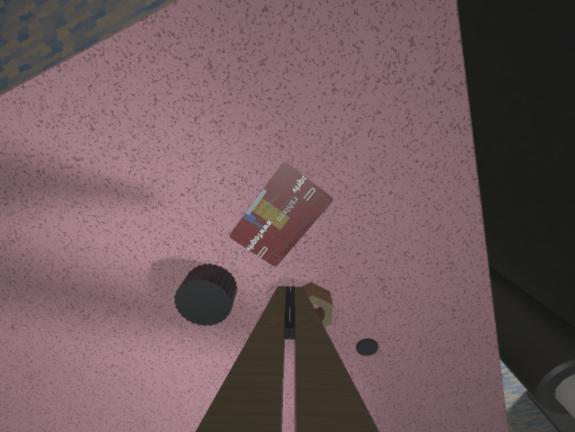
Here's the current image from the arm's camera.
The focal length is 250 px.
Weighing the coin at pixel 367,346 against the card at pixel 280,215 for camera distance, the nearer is the card.
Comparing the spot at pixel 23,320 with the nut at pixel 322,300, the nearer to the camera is the nut at pixel 322,300.
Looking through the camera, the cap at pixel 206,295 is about 22 centimetres away.
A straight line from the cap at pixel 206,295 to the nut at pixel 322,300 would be 10 centimetres long.
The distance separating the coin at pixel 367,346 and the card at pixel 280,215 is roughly 18 centimetres.
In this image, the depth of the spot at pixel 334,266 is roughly 24 centimetres.
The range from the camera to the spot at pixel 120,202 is 22 centimetres.
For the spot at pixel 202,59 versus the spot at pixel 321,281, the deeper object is the spot at pixel 321,281.
